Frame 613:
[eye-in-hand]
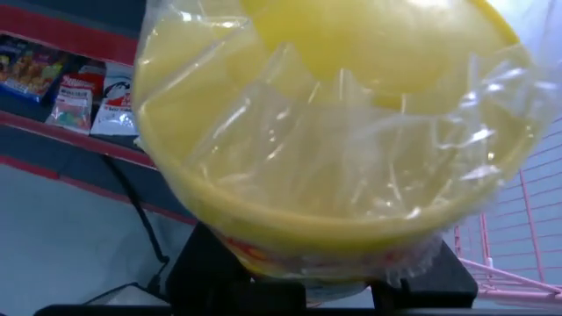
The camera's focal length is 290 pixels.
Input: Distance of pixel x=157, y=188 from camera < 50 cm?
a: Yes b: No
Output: b
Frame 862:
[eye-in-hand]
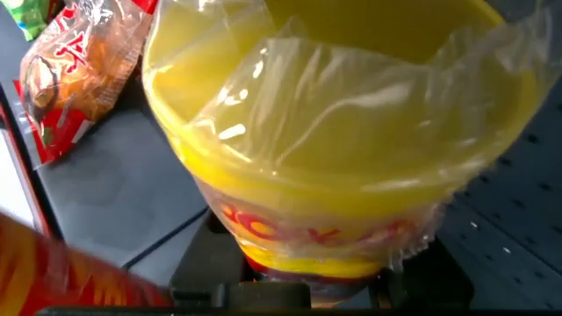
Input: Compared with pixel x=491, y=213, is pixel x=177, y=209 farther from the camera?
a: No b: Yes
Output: b
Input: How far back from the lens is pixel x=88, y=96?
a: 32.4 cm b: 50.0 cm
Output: a
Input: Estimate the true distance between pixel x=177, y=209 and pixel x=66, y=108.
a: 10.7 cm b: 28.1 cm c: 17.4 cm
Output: c
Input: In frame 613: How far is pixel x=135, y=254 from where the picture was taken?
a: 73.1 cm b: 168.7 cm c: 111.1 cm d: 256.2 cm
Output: c
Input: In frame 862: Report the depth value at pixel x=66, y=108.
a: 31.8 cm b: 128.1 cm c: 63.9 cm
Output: a
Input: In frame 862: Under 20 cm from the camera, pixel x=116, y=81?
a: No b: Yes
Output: a
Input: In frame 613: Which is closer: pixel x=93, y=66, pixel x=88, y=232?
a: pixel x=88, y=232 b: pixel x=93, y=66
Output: b
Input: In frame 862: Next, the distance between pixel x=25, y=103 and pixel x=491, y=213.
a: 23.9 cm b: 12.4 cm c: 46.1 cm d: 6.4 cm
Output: c
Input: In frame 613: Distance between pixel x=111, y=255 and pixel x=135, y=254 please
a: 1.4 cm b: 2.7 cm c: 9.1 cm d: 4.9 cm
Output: c
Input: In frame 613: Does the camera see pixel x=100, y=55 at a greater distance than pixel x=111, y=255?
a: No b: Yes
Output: a
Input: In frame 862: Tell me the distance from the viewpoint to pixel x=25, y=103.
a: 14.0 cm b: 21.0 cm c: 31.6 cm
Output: c
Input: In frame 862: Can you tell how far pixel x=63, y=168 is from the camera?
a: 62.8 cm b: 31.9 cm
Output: b
